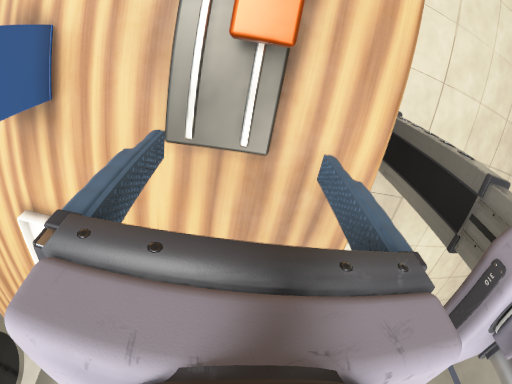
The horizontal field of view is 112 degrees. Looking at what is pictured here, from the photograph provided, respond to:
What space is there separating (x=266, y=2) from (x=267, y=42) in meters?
0.03

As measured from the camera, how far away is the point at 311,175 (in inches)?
12.79

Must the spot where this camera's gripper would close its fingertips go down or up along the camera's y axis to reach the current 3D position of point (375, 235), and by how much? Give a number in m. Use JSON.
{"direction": "down", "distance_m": 0.051}

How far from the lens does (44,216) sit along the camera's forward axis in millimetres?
332

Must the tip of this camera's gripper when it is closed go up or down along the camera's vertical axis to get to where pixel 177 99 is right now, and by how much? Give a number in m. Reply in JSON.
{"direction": "up", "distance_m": 0.068}

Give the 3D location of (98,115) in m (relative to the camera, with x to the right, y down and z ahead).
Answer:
(-0.194, -0.094, 0.272)

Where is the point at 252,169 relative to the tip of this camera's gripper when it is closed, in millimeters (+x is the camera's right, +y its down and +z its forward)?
(5, 2, 112)

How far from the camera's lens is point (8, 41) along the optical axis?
145mm

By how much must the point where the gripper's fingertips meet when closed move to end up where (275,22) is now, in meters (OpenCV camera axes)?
(0.025, -0.102, -0.033)

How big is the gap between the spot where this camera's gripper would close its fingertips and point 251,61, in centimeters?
10.6

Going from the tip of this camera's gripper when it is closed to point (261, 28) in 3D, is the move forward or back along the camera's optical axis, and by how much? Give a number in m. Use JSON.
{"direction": "back", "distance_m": 0.030}

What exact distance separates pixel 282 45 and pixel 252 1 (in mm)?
44

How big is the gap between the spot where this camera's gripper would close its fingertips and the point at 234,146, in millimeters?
81

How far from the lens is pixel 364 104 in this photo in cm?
28.0

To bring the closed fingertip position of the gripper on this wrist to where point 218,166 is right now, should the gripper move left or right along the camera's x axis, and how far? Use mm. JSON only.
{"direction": "left", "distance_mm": 36}

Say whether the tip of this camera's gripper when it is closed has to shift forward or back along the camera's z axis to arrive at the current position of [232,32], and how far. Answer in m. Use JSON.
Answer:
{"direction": "back", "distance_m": 0.029}

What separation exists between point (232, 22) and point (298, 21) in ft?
0.17

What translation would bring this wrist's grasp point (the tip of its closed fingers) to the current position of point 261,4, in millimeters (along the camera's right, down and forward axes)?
(14, -115, -40)

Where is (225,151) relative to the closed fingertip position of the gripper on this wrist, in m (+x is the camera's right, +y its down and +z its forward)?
(-0.026, -0.018, 0.099)

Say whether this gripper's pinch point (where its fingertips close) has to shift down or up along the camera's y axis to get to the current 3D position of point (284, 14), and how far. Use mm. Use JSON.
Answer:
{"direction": "up", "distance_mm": 109}
